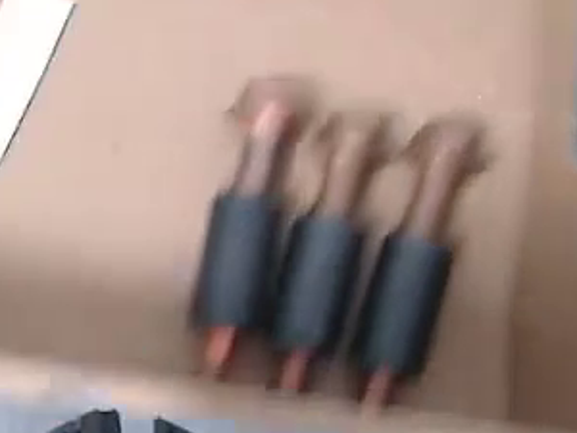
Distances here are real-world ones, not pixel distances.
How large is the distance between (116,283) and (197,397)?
0.256ft

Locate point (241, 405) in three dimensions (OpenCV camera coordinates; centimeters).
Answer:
(-0.8, 3.3, 15.0)

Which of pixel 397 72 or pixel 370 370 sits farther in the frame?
pixel 397 72

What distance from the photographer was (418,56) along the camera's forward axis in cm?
24.3

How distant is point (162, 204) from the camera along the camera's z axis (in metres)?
0.23

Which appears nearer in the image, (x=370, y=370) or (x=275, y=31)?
(x=370, y=370)

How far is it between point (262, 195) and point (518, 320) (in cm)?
7.1

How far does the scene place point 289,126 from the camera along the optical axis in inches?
8.87

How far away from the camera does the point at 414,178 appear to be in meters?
0.23

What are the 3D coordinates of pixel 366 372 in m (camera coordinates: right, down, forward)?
(0.019, 0.038, 0.212)

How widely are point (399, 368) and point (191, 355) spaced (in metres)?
0.05

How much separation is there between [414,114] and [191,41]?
0.207ft

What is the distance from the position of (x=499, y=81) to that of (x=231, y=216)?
83 millimetres

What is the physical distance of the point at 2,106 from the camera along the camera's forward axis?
0.23 meters

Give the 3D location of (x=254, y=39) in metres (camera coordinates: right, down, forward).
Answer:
(-0.009, -0.048, 0.242)

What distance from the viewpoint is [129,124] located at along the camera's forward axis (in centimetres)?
23.3

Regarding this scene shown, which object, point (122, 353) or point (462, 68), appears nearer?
point (122, 353)

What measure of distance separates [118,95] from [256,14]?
44 mm

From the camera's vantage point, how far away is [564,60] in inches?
9.05

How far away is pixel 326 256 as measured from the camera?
21.2 centimetres

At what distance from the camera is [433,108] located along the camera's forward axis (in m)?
0.24
